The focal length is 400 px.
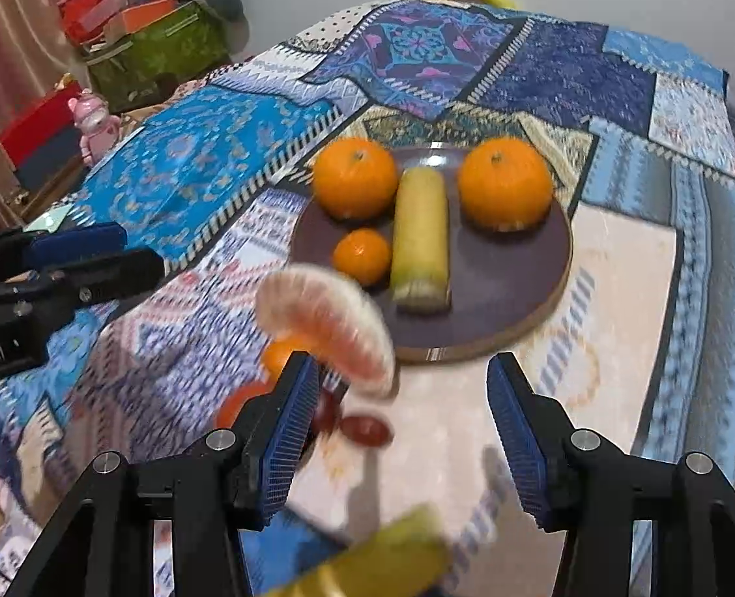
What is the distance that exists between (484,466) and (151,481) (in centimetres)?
16.7

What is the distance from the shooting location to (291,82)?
0.436 m

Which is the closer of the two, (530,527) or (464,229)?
(530,527)

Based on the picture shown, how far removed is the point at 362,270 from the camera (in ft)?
0.808

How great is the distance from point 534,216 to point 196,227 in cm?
27.0

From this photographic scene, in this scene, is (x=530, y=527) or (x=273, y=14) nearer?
(x=530, y=527)

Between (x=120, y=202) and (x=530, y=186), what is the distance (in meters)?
0.369

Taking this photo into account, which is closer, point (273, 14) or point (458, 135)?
point (458, 135)

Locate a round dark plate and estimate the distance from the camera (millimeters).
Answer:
(541, 282), 232 millimeters

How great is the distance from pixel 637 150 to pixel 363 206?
289 millimetres

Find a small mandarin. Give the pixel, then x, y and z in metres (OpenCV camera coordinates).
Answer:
(361, 255), at (-0.003, -0.026, 0.246)

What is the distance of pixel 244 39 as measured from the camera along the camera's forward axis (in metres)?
1.360

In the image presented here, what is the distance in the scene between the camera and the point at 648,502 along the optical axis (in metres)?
0.059

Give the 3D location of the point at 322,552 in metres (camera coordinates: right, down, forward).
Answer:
(-0.024, 0.127, 0.172)

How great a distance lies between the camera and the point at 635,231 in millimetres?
259

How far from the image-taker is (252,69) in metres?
0.468

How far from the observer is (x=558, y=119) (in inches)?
13.94

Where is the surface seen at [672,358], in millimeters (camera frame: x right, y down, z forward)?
(191, 43, 200)

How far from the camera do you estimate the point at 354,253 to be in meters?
0.247
